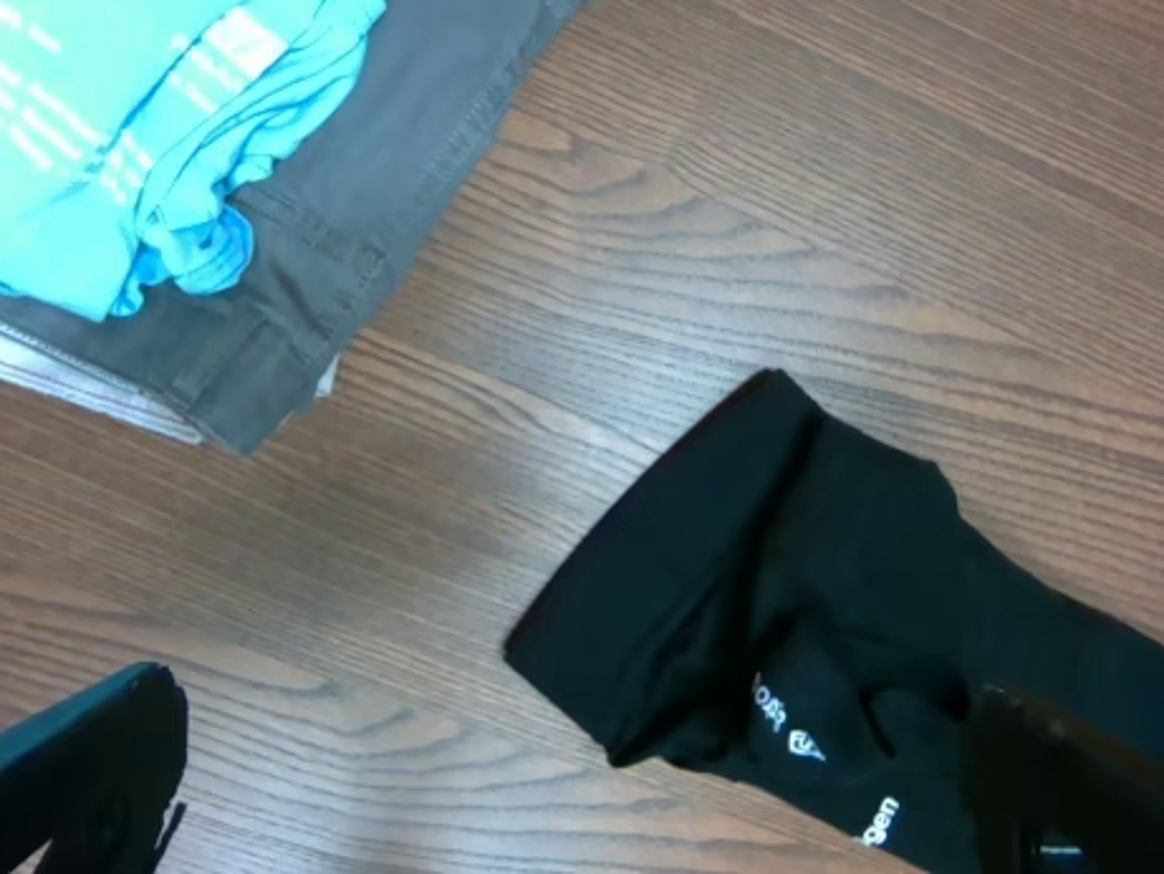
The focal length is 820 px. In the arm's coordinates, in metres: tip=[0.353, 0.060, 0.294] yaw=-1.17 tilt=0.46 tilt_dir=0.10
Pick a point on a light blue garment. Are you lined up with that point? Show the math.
Light blue garment: pixel (39, 112)
Spot straight below the gripper: (486, 478)
Gap right in the picture ~ -0.156 m
Gap up in the picture ~ 0.134 m
Picture right, in the arm's axes = (cos(yaw), sin(yaw)) = (cos(-1.17), sin(-1.17)) = (0.390, -0.921)
Picture up, in the arm's axes = (-sin(yaw), cos(yaw)) = (0.921, 0.390)
Move = gap right * picture right + gap up * picture up = -0.156 * (0.390, -0.921) + 0.134 * (0.921, 0.390) = (0.063, 0.196) m
New position = tip + move = (0.353, 0.060) + (0.063, 0.196) = (0.416, 0.256) m
Distance to move = sqrt(0.063**2 + 0.196**2) = 0.206 m
Lined up (within 0.02 m)? 0.206 >= 0.02, so no
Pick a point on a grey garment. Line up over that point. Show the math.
Grey garment: pixel (225, 354)
Spot straight below the gripper: (486, 478)
Gap right in the picture ~ -0.099 m
Gap up in the picture ~ 0.053 m
Picture right, in the arm's axes = (cos(yaw), sin(yaw)) = (cos(-1.17), sin(-1.17)) = (0.390, -0.921)
Picture up, in the arm's axes = (-sin(yaw), cos(yaw)) = (0.921, 0.390)
Move = gap right * picture right + gap up * picture up = -0.099 * (0.390, -0.921) + 0.053 * (0.921, 0.390) = (0.010, 0.112) m
New position = tip + move = (0.353, 0.060) + (0.010, 0.112) = (0.363, 0.172) m
Distance to move = sqrt(0.010**2 + 0.112**2) = 0.112 m
Lined up before the move (within 0.02 m)? 0.112 >= 0.02, so no
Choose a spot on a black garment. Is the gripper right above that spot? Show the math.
Black garment: pixel (781, 617)
Spot straight below the gripper: (486, 478)
Gap right in the picture ~ 0.144 m
Gap up in the picture ~ -0.068 m
Picture right, in the arm's axes = (cos(yaw), sin(yaw)) = (cos(-1.17), sin(-1.17)) = (0.390, -0.921)
Picture up, in the arm's axes = (-sin(yaw), cos(yaw)) = (0.921, 0.390)
Move = gap right * picture right + gap up * picture up = 0.144 * (0.390, -0.921) + (-0.068) * (0.921, 0.390) = (-0.006, -0.159) m
New position = tip + move = (0.353, 0.060) + (-0.006, -0.159) = (0.347, -0.099) m
Distance to move = sqrt((-0.006)**2 + (-0.159)**2) = 0.159 m
Lined up (within 0.02 m)? 0.159 >= 0.02, so no
